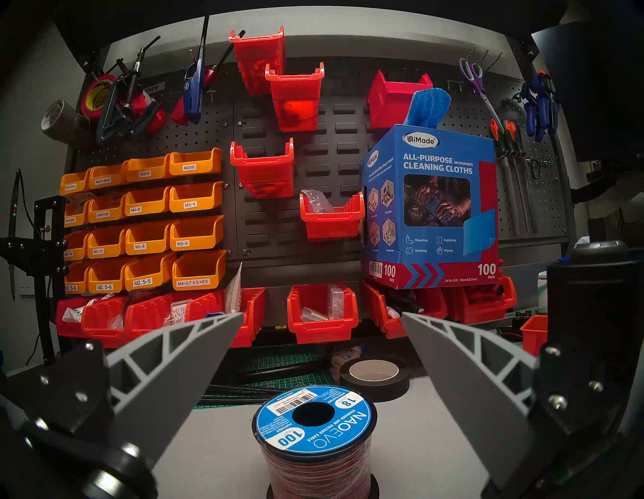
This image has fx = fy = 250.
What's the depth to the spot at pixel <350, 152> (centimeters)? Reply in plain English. The spot at pixel <350, 152> appears at a camera distance of 55.9 cm.
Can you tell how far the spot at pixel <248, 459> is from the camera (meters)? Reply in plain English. Relative to the camera, the spot at pixel <248, 459> sits at a depth of 0.229 m.
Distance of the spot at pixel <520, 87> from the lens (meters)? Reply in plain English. The distance between the lens and the spot at pixel <520, 87> is 0.607 m.
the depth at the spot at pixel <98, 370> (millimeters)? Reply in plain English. The distance between the lens and the spot at pixel <98, 370> is 46 mm.
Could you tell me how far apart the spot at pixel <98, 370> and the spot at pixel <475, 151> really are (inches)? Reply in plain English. The distance from the spot at pixel <98, 370> to the spot at pixel <475, 151> is 18.2 in.
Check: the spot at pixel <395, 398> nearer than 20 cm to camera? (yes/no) No
